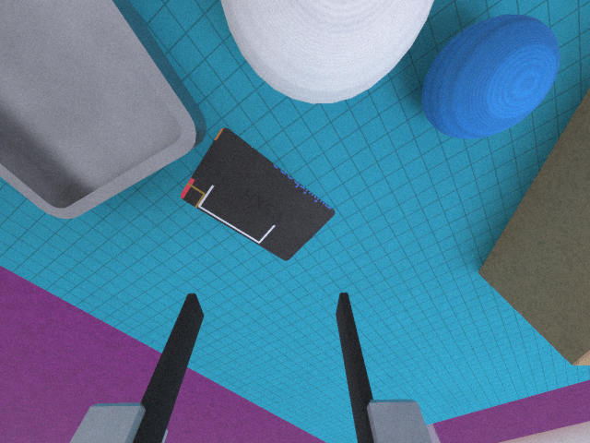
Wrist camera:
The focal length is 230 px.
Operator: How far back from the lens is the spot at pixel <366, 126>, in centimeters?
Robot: Close to 12.8 cm.
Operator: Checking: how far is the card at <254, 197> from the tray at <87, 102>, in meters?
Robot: I get 0.094 m.
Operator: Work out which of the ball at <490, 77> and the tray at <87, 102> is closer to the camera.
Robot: The ball sits closer.
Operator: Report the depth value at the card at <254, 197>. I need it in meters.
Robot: It's about 0.146 m away.
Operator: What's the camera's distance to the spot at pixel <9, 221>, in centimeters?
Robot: It's about 14.9 cm away.
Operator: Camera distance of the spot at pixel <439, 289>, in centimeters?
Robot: I'd estimate 19.7 cm.
